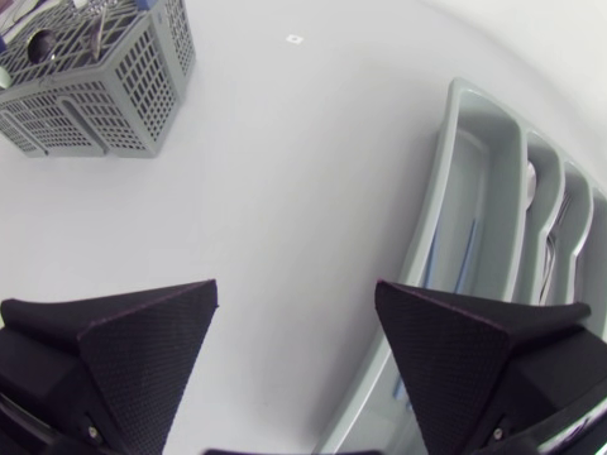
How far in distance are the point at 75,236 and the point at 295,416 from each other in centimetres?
24.5

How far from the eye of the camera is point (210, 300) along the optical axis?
10.7 cm

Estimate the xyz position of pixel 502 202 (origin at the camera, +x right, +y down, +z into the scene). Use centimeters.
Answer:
(17.8, -2.0, 21.2)

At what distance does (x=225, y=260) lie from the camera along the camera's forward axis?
0.702 ft

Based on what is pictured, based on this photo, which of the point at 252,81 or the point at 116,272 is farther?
the point at 252,81

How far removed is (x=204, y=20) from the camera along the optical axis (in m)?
0.299

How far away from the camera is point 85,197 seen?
0.712 feet

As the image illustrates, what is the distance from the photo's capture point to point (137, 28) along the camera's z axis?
5.32 inches

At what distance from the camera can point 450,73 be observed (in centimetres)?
30.3

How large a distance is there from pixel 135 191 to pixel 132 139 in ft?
0.154

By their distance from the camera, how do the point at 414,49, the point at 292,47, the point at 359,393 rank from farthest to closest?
the point at 414,49, the point at 292,47, the point at 359,393

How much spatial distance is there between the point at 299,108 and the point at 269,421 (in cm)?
27.5

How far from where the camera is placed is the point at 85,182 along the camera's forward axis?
0.221 metres

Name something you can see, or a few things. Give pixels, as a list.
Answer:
- organizer (444,190)

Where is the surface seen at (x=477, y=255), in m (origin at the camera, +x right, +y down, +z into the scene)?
(0.156, 0.027, 0.224)

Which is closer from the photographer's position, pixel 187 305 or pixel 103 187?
pixel 187 305

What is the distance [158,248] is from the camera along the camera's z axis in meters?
0.212

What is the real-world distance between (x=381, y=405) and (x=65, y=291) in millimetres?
287
